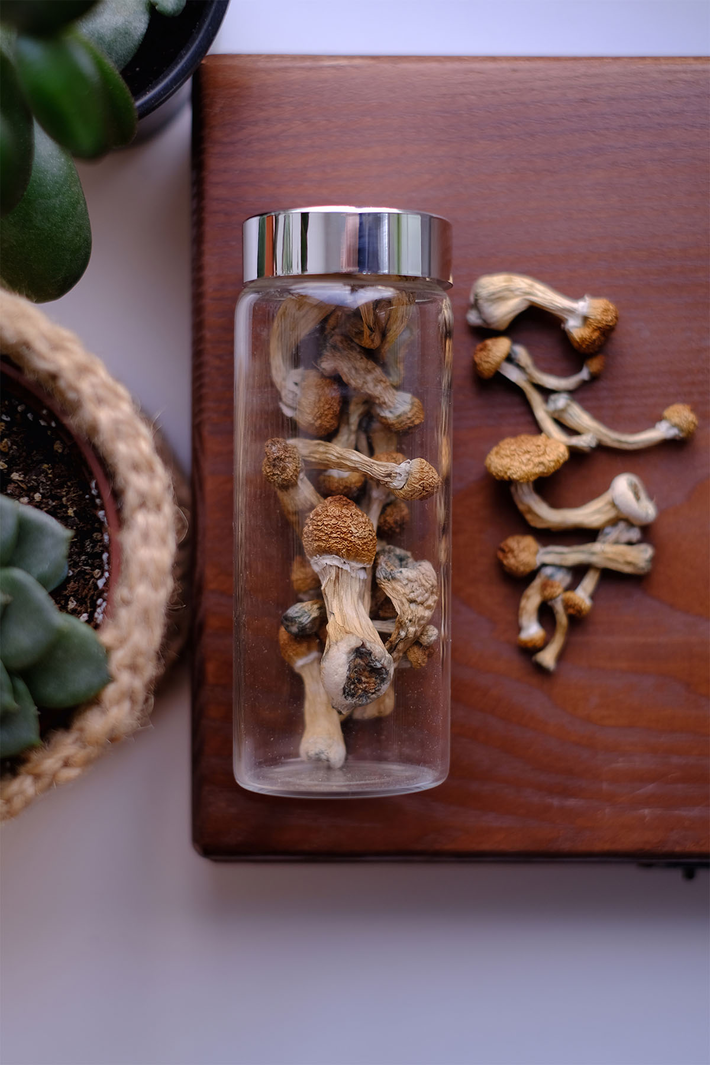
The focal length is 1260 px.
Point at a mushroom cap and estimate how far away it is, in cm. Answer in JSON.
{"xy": [526, 457], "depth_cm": 31.0}
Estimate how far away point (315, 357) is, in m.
0.294
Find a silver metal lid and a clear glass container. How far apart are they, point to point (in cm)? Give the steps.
Silver metal lid: at (348, 243), depth ~ 27.8 cm
Clear glass container: at (341, 506), depth ~ 28.5 cm
Gap across the image ~ 5.8 cm
Depth gap = 28.5 - 27.8 = 0.7 cm
Total distance = sqrt(gap across the image**2 + depth gap**2) = sqrt(5.8**2 + 0.7**2) = 5.8 cm
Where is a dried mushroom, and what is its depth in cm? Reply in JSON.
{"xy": [535, 293], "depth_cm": 31.3}
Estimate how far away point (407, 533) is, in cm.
30.0
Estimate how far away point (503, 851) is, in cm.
31.8
